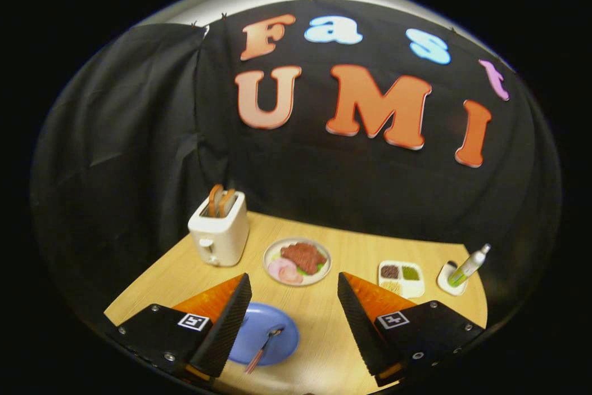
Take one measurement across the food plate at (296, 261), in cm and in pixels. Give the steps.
Actual size ≈ 18.5 cm
Opposite edges: (263, 261), (331, 261)
Size in pixels = 331 - 263 = 68 px
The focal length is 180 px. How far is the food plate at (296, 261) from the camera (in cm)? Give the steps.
Depth = focal length × actual size / size in pixels = 180 × 18.5 / 68 = 49.0 cm
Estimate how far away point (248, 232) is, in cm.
61.3
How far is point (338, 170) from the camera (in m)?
0.708
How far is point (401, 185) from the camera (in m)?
0.630
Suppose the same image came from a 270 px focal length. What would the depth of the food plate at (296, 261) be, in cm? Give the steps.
Depth = focal length × actual size / size in pixels = 270 × 18.5 / 68 = 73.5 cm
